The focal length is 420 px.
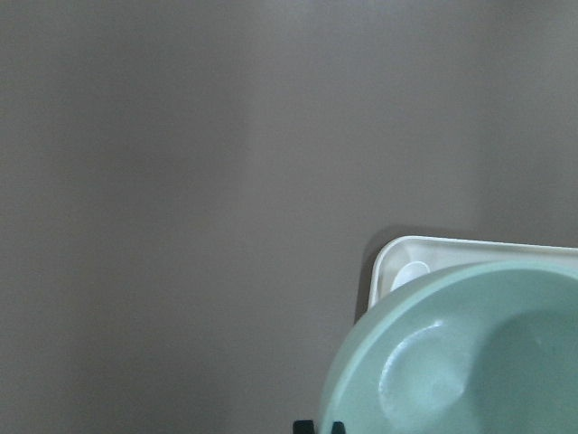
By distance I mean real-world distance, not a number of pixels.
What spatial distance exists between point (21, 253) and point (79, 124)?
10.4 centimetres

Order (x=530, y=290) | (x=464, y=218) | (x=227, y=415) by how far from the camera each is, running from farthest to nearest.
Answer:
(x=464, y=218) > (x=227, y=415) > (x=530, y=290)

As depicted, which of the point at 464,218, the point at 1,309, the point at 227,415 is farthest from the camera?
the point at 464,218

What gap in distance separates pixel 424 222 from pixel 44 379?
0.345 m

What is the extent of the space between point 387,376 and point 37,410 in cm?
27.8

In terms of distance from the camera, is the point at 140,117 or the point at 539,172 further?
the point at 539,172

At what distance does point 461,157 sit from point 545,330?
236 mm

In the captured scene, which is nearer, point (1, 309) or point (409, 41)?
point (1, 309)

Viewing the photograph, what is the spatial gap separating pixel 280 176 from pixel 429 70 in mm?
169

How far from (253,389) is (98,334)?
13.6 cm

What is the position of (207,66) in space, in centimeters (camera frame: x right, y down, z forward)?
(-6.4, -11.9, 32.7)

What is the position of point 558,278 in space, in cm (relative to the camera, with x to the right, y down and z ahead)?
(11.7, 2.6, 18.1)

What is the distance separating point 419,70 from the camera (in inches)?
14.82

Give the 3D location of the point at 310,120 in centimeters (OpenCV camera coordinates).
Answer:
(1.8, -8.3, 35.4)

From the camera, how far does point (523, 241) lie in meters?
0.426

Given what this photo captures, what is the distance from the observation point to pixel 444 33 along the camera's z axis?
37.9 cm

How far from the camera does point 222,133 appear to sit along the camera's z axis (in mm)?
336

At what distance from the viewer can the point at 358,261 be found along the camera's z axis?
379mm

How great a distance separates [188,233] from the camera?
1.105 ft

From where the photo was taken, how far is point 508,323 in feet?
0.649

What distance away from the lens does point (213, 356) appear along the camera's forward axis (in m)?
0.353

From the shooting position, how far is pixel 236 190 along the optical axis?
344 millimetres

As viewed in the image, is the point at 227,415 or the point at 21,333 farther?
the point at 227,415
